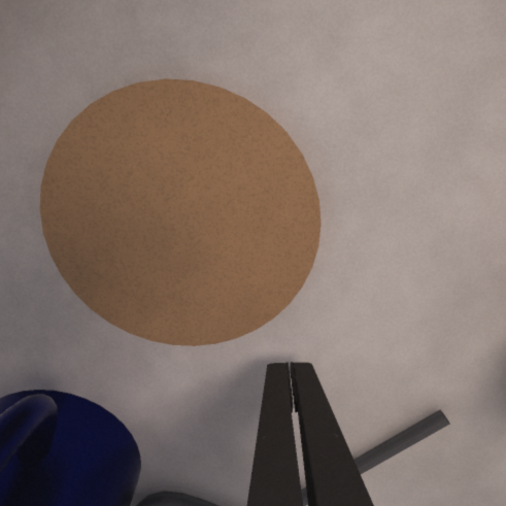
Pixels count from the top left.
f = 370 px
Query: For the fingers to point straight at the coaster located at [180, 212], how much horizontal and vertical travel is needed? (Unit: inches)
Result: Left by 1.4 inches and up by 2.2 inches
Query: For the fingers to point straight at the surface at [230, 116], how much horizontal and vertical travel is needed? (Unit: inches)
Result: Left by 0.8 inches and up by 3.4 inches
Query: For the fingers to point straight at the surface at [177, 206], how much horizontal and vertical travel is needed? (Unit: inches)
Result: Left by 1.5 inches and up by 2.3 inches
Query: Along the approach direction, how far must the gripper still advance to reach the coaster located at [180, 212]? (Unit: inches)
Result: 0.3 inches
